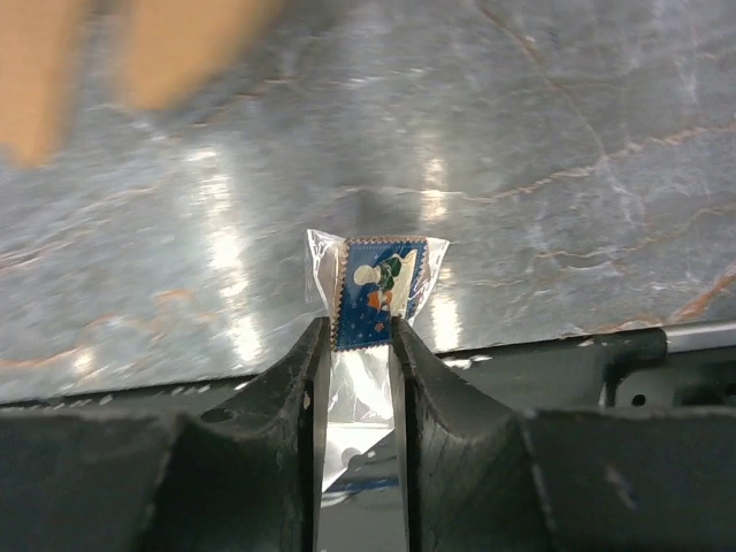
Question: For this image, is the small packet at column 377, row 290 less than 6.3 centimeters away from the camera? Reply YES or NO.
Answer: NO

Question: For this image, is the spot at column 529, row 357 less than 10 centimeters away from the camera? Reply YES or NO.
Answer: NO

Question: For this image, is the spot at column 577, row 355 less than 10 centimeters away from the camera? Reply YES or NO.
Answer: NO

Question: For this image, is the spot at column 377, row 109 less than 30 centimeters away from the camera? Reply YES or NO.
Answer: YES

Question: For this image, is the spot at column 67, row 40 less than 9 centimeters away from the camera? Reply YES or NO.
Answer: NO

Question: For this image, is the spot at column 552, row 352 less than 49 centimeters away from the camera? Reply YES or NO.
Answer: YES

Question: What distance is the spot at column 534, row 284 from the camera at? In cm, please. Roughly is fine.
Answer: Roughly 19 centimeters.

